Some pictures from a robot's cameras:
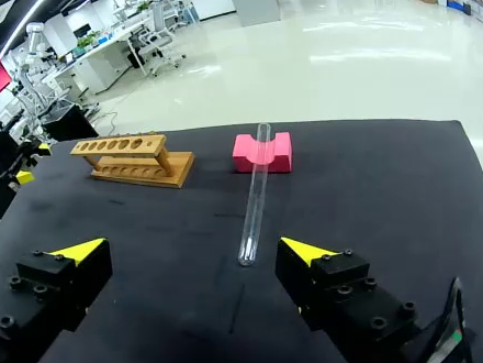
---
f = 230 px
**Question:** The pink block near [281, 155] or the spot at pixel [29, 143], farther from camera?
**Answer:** The spot at pixel [29, 143]

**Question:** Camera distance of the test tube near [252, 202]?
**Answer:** 30.2cm

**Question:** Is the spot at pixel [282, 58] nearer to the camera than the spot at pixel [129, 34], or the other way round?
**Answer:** The spot at pixel [282, 58]

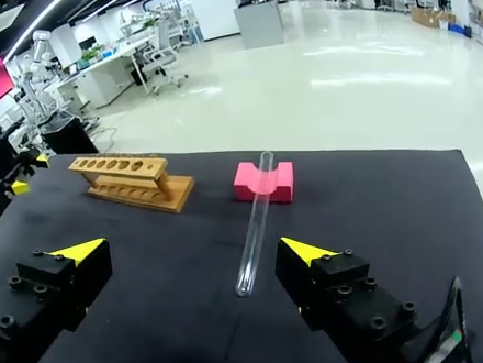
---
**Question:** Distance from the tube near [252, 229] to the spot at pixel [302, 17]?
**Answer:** 536.7cm

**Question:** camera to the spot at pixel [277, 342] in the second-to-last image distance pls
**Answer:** 19.7cm

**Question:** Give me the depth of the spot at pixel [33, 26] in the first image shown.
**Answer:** 133.5cm

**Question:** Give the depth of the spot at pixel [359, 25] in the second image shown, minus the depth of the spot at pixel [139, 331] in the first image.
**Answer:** 304.8cm

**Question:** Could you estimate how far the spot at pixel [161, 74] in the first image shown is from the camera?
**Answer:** 282.1cm

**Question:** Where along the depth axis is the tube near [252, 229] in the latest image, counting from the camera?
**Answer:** 30.5cm

